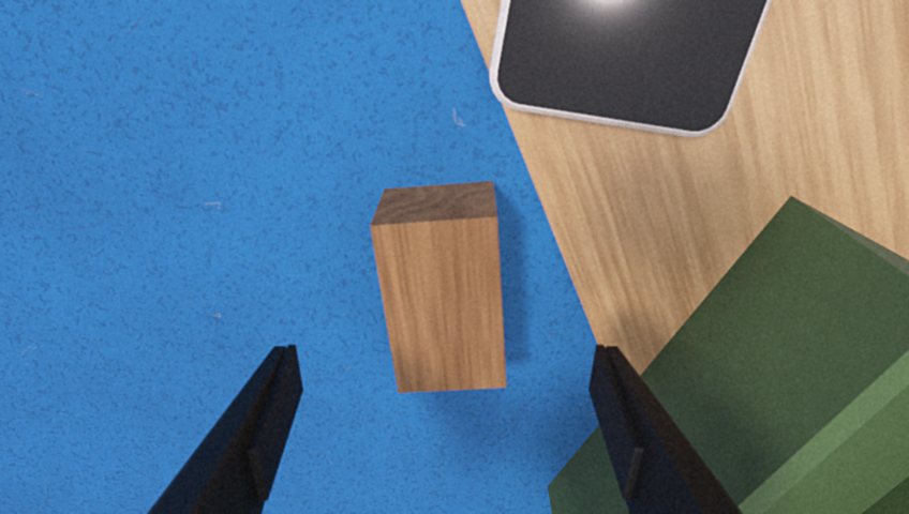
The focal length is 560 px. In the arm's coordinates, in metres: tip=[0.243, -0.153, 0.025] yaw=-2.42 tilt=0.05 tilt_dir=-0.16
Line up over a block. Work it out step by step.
Block: pixel (442, 286)
Where the gripper would land: (449, 308)
Offset right in the image ~ -0.003 m
Offset up in the image ~ 0.008 m
Image right, in the arm's axes = (cos(yaw), sin(yaw)) = (cos(-2.42), sin(-2.42)) = (-0.751, -0.661)
Image up, in the arm's axes = (-sin(yaw), cos(yaw)) = (0.661, -0.751)
Move = offset right * image right + offset up * image up = -0.003 * (-0.751, -0.661) + 0.008 * (0.661, -0.751) = (0.008, -0.004) m
Goal = tip + move = (0.243, -0.153) + (0.008, -0.004) = (0.251, -0.157) m
Distance to move = sqrt(0.008**2 + (-0.004)**2) = 0.009 m
Already lined up (within 0.02 m)? 0.009 < 0.02, so yes
